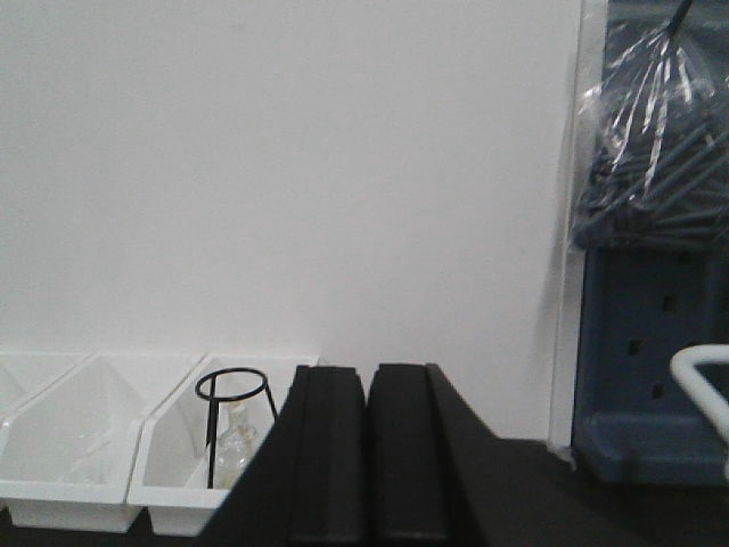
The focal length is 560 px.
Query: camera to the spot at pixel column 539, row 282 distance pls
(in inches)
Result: 28 in or so.
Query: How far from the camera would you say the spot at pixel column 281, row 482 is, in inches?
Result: 3 in, roughly.
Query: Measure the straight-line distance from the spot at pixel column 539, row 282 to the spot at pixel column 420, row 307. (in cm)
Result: I'd say 15 cm.
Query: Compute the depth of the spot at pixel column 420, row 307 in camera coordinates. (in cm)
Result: Estimated at 73 cm.
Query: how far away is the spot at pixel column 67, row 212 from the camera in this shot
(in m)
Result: The spot at pixel column 67, row 212 sits about 0.75 m away.
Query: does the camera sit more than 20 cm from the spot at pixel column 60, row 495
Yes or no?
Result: Yes
